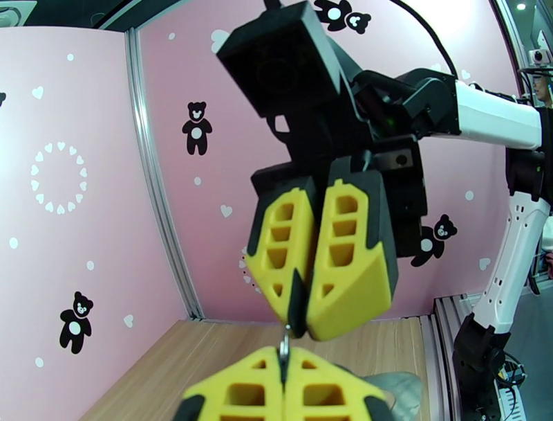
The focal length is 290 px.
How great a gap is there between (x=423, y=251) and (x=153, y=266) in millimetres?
743

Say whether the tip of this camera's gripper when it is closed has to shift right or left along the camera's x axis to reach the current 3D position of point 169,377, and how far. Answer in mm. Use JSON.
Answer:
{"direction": "left", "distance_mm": 271}

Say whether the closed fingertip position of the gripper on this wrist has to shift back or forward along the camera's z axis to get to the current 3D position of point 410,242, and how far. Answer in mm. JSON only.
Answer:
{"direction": "forward", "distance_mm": 63}

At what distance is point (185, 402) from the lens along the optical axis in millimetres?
57

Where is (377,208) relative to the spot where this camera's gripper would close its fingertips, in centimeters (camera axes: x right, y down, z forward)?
(3.5, -5.2, 2.1)

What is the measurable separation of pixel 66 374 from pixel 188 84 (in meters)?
0.814

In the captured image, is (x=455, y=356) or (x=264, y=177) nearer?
(x=264, y=177)

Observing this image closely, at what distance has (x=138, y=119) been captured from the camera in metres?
0.778

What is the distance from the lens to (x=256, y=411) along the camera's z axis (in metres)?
0.057

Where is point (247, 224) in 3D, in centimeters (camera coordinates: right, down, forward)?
(-9.5, 1.6, 77.2)

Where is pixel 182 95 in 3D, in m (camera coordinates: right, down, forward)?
(-0.285, -0.346, 0.736)

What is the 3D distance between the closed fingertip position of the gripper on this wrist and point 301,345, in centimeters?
58.4

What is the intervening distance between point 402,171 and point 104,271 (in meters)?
0.717

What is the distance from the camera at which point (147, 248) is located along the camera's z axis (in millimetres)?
782

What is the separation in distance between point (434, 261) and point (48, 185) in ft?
3.081

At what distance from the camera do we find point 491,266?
58.4 cm

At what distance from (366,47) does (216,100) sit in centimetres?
40.5

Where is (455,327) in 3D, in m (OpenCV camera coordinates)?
(0.384, 0.245, 0.523)

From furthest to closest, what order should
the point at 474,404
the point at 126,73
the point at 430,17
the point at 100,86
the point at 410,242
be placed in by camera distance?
the point at 126,73, the point at 100,86, the point at 430,17, the point at 474,404, the point at 410,242

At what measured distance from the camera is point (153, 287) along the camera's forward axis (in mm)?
775

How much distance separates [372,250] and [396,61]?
23.88 inches

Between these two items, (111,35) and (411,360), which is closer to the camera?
(411,360)

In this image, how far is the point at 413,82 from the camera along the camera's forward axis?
206 mm

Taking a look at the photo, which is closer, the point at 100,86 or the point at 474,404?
the point at 474,404

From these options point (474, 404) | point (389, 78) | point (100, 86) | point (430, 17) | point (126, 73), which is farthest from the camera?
point (126, 73)

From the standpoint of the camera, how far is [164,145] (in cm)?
79.8

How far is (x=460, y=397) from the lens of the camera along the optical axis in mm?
338
